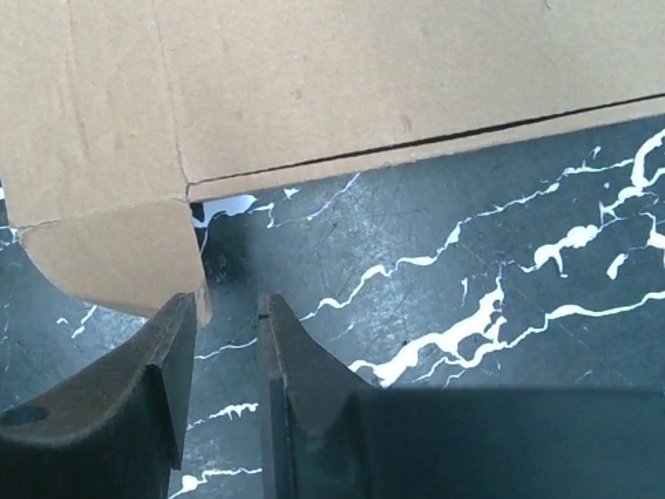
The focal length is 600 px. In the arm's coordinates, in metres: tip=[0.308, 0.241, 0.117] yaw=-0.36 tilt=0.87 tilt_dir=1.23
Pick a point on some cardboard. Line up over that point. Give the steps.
Cardboard: at (230, 47)
Where the gripper would land: (238, 277)
Gap right in the image ≈ 0.001 m
Gap up in the image ≈ 0.075 m
Image right, in the arm's axes = (cos(yaw), sin(yaw)) = (cos(-0.36), sin(-0.36)) = (0.936, -0.352)
Image up, in the arm's axes = (-sin(yaw), cos(yaw)) = (0.352, 0.936)
Move = gap right × image right + gap up × image up = 0.001 × (0.936, -0.352) + 0.075 × (0.352, 0.936) = (0.027, 0.070) m
Goal = tip + move = (0.308, 0.241) + (0.027, 0.070) = (0.335, 0.311) m
Length of the move = √(0.027² + 0.070²) = 0.075 m
Lined up before the move (within 0.02 m)? 0.075 ≥ 0.02, so no
